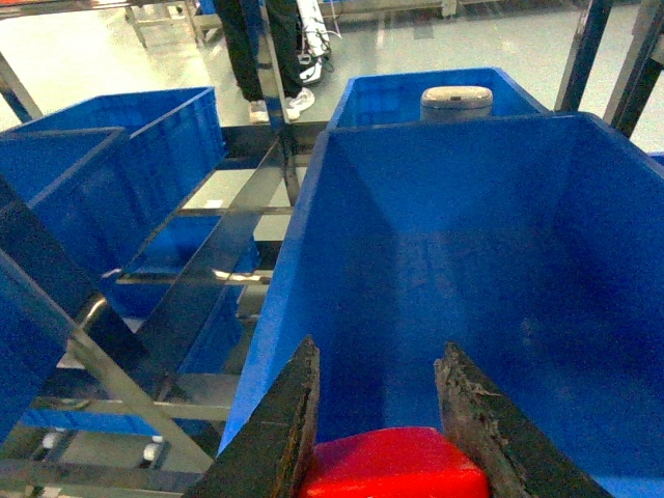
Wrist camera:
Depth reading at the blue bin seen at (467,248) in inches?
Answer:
~23.9 inches
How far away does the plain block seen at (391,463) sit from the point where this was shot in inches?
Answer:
~2.9 inches
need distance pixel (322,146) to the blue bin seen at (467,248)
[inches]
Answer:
~10.1 inches
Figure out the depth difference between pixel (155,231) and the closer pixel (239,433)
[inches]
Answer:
~26.6 inches
